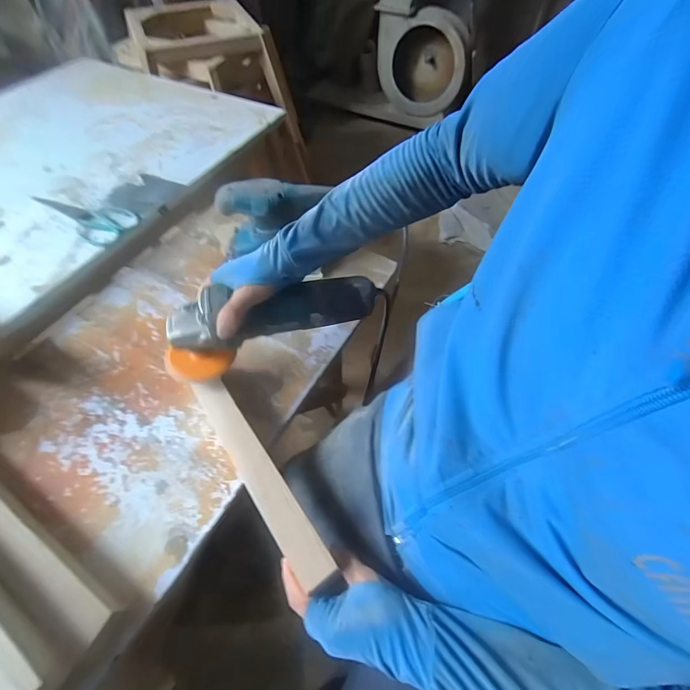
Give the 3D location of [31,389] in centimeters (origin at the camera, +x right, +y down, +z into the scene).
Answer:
(-47.6, 6.8, 55.7)

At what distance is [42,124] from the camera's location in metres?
0.956

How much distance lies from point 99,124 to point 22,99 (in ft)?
0.956

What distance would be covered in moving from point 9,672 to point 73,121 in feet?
3.870

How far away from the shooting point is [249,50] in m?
1.405

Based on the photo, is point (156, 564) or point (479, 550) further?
point (156, 564)

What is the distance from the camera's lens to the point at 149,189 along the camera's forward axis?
78.3 cm

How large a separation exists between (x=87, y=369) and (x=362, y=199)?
1.646ft

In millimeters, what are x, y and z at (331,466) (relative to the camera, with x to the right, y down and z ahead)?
(-18, 160, 484)

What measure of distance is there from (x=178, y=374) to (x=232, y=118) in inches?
30.70

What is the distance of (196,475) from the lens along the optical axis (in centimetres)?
49.2

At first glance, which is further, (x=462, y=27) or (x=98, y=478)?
(x=462, y=27)

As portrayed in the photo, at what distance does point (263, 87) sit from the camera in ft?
5.056

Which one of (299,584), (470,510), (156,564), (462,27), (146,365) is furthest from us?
(462,27)

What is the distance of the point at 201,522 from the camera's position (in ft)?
1.511

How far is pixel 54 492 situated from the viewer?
47.7 centimetres

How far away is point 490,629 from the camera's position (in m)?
0.337

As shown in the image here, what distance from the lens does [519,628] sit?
33.2 cm

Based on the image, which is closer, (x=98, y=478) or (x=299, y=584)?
(x=299, y=584)

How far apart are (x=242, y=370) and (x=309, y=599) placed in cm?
32.6

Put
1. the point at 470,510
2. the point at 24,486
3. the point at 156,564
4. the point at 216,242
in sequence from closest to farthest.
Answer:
1. the point at 470,510
2. the point at 156,564
3. the point at 24,486
4. the point at 216,242

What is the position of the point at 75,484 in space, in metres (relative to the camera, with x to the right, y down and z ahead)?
(-0.355, 0.184, 0.484)

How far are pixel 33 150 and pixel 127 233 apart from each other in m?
0.426
